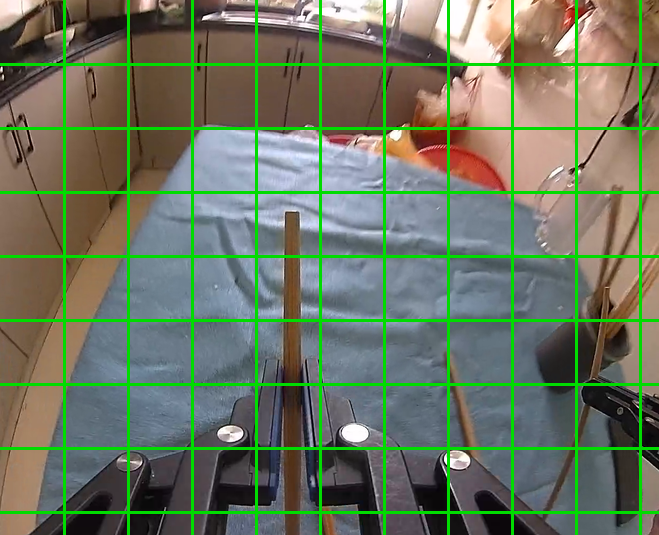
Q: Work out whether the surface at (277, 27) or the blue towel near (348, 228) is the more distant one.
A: The surface at (277, 27).
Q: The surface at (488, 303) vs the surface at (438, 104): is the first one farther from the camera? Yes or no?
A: No.
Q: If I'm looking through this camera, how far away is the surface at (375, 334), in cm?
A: 29.4 centimetres.
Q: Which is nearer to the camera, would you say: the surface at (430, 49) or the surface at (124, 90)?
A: The surface at (124, 90).
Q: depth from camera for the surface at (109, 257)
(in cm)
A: 110.3 centimetres.
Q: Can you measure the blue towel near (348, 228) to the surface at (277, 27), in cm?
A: 114.4 centimetres.
